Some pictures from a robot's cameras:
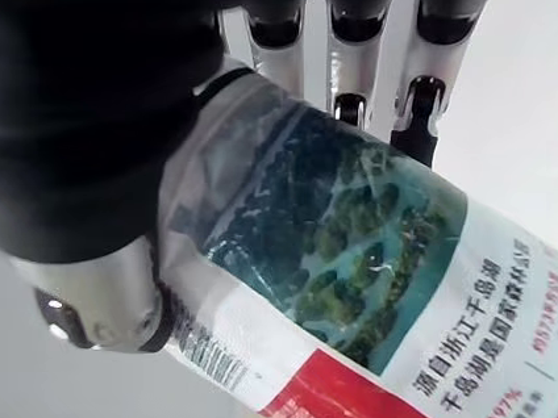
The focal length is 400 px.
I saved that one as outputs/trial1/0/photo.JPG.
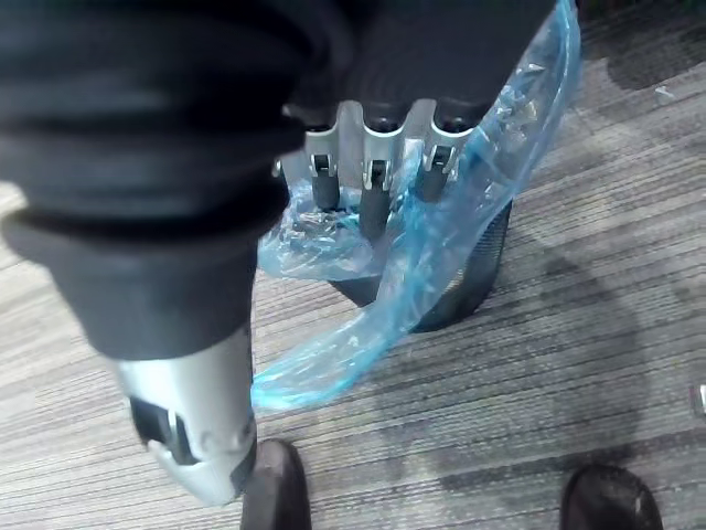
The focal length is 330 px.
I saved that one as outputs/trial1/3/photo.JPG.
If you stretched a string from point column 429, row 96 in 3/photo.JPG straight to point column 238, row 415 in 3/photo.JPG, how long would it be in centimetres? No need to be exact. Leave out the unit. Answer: 11
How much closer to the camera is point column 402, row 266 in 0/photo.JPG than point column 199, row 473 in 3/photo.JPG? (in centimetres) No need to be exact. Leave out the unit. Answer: 3
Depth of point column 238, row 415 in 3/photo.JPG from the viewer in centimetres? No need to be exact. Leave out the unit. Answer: 11
